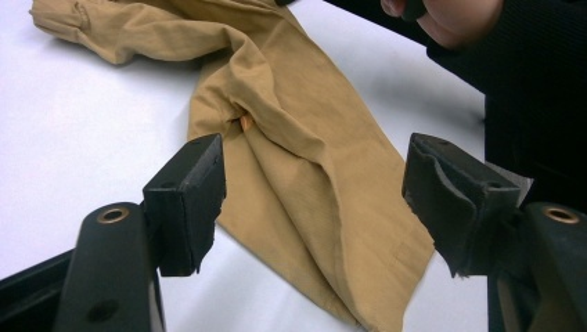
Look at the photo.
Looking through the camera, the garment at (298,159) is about 23.6 cm away.
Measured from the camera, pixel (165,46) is 25.7 cm away.
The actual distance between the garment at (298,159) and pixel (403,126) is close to 14.7 cm.
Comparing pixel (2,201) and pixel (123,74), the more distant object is pixel (123,74).
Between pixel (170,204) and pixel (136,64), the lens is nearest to pixel (170,204).
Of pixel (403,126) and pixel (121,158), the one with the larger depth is pixel (403,126).
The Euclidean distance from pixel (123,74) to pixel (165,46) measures 4.6 cm.
